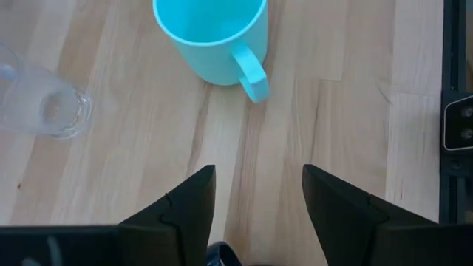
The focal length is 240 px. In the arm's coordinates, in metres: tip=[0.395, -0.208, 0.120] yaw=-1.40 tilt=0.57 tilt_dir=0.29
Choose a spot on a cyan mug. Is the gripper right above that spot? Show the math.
Cyan mug: at (216, 29)
Spot straight below the gripper: (259, 183)
Offset right in the picture: about -0.041 m
Offset up in the picture: about 0.154 m
Picture right, in the arm's axes = (cos(yaw), sin(yaw)) = (cos(-1.40), sin(-1.40)) = (0.170, -0.985)
Picture up, in the arm's axes = (-sin(yaw), cos(yaw)) = (0.985, 0.170)
Move = offset right * picture right + offset up * picture up = -0.041 * (0.170, -0.985) + 0.154 * (0.985, 0.170) = (0.145, 0.067) m
Target = tip + move = (0.395, -0.208) + (0.145, 0.067) = (0.540, -0.141) m
Distance to move = sqrt(0.145^2 + 0.067^2) = 0.160 m
Lined up (within 0.02 m)? 0.160 >= 0.02, so no
